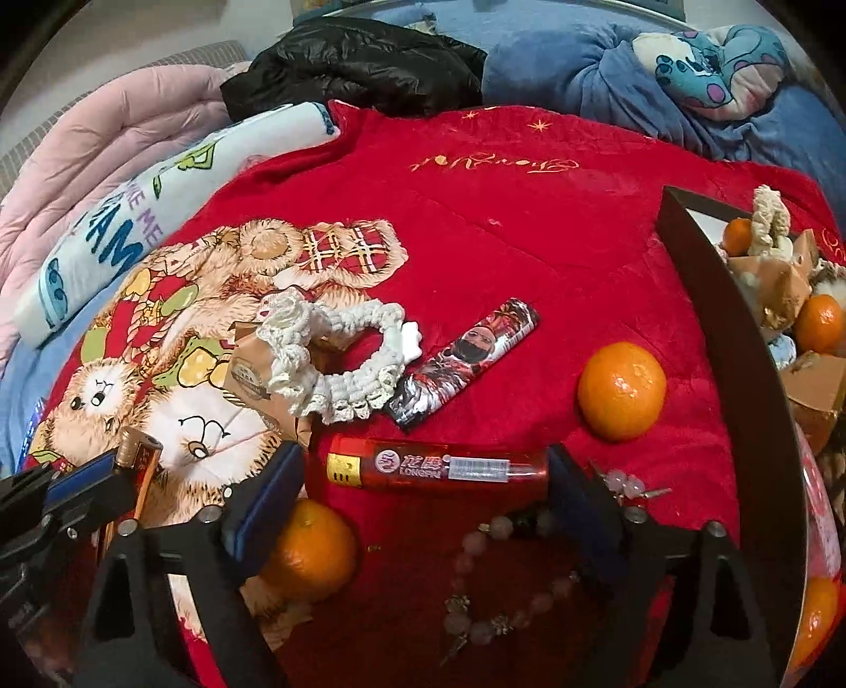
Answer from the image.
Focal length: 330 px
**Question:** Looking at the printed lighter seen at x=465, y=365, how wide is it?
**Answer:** roughly 0.018 m

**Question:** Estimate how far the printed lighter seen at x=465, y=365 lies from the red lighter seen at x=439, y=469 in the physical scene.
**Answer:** roughly 0.044 m

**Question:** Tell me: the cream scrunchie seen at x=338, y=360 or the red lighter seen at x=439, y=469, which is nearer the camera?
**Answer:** the red lighter

